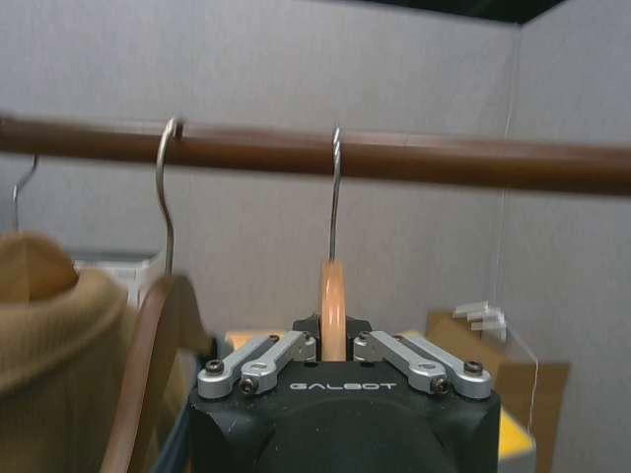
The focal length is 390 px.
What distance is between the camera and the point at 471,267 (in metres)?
1.398

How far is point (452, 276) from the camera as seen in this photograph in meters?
1.390

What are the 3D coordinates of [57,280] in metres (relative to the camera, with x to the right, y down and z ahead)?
(-0.163, 0.027, 0.248)

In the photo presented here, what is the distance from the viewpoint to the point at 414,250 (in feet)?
4.445

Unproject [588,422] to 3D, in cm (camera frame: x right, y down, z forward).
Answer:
(76.5, 50.5, 105.4)

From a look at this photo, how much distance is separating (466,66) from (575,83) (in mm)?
329

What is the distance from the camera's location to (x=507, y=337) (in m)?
1.300

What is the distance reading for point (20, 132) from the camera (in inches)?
8.93

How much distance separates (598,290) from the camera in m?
1.023

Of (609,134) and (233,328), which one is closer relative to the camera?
(609,134)

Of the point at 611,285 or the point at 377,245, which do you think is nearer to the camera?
the point at 611,285

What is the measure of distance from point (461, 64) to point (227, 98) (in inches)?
30.76

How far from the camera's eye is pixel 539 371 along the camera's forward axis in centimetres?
110.3

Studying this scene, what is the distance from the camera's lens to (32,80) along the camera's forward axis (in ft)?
3.597

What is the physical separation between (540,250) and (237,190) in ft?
3.189

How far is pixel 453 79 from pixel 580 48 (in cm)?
34.9

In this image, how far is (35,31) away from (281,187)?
816 millimetres

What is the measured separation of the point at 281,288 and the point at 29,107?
915mm

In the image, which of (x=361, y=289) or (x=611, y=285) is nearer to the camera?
(x=611, y=285)

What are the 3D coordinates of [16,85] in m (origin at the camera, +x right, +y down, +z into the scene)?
(-0.834, -0.437, 1.089)

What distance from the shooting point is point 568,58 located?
3.666 ft
